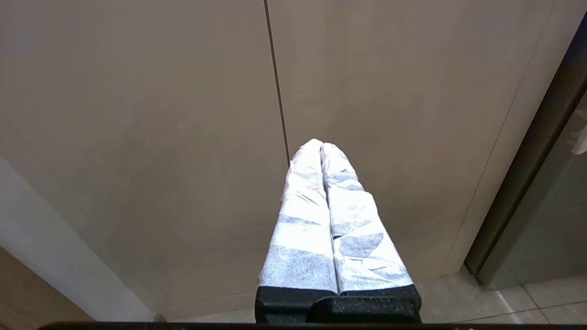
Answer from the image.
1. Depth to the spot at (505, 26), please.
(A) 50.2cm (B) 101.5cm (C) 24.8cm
A
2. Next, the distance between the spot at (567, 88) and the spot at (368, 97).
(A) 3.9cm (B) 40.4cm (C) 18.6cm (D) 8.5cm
B
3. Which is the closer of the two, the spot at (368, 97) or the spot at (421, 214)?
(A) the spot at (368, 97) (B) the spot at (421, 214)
A
